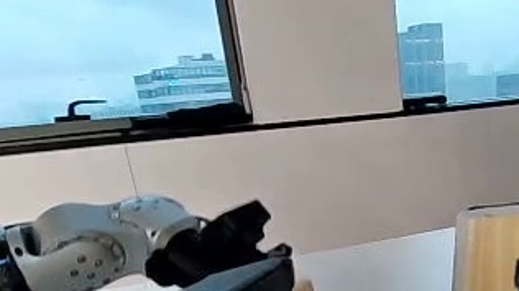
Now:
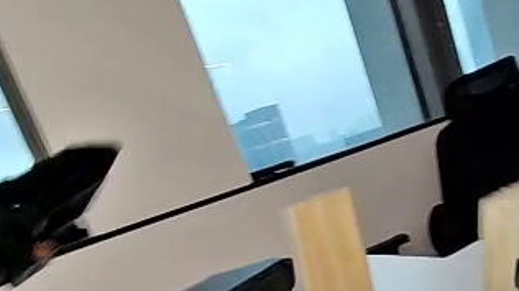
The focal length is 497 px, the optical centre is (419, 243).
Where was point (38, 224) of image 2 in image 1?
moved
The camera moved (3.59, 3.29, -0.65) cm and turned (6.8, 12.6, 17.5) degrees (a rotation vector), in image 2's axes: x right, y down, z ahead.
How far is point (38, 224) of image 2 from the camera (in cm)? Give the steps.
Match in image 1: it moved, so can't triangulate
Depth ≈ 31.5 cm
